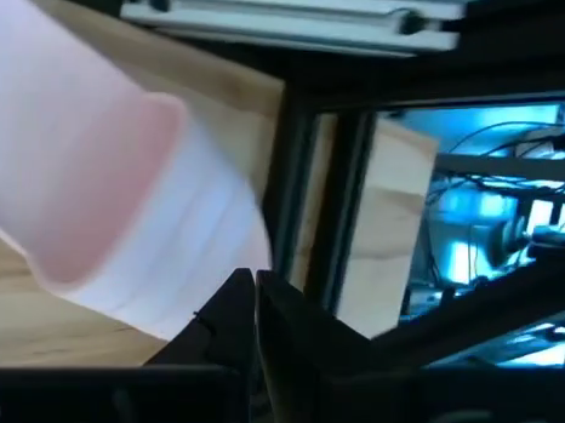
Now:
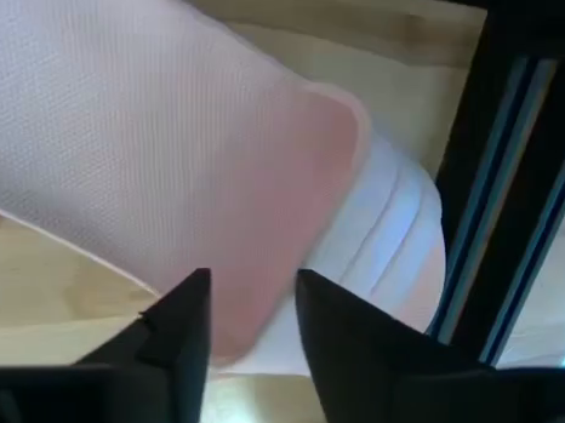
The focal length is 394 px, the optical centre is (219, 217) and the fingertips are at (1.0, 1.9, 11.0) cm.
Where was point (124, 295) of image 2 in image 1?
out of view
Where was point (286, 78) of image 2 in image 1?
[132, 89]
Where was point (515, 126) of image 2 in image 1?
[312, 165]
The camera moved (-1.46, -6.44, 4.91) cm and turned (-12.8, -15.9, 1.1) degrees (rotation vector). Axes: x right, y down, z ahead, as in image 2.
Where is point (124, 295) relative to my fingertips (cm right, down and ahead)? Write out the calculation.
Match in image 1: out of view, so can't triangulate
Depth by eye ≈ 21.7 cm
Right of the camera = (x − centre x) × depth / focal length = (124 − 219) × 21.7 / 394 = -5.2 cm
Down from the camera = (y − centre y) × depth / focal length = (295 − 217) × 21.7 / 394 = 4.3 cm
Offset = (right, down, depth) − fingertips = (-5.2, 4.3, 21.7) − (1.0, 1.9, 11.0) = (-6.2, 2.4, 10.7) cm
Is that point where the fingertips would close? no
